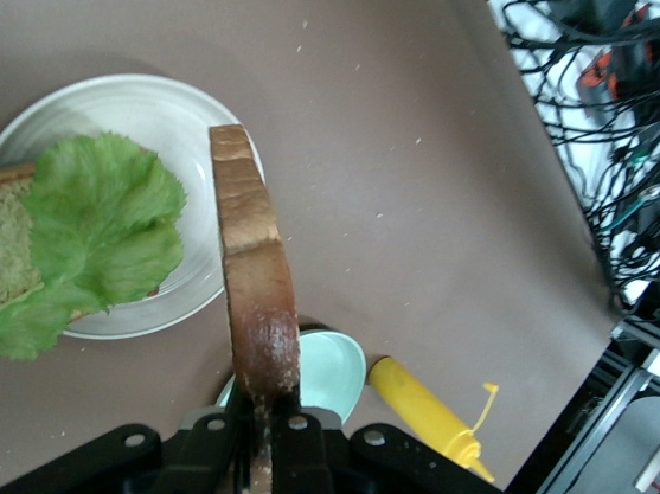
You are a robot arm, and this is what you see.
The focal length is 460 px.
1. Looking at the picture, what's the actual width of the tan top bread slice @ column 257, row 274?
18 millimeters or so.
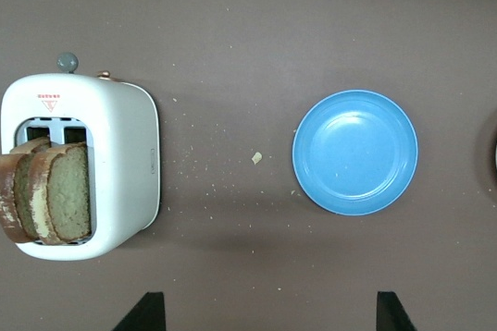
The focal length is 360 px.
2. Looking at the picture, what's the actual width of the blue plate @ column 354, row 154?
199 millimeters or so.
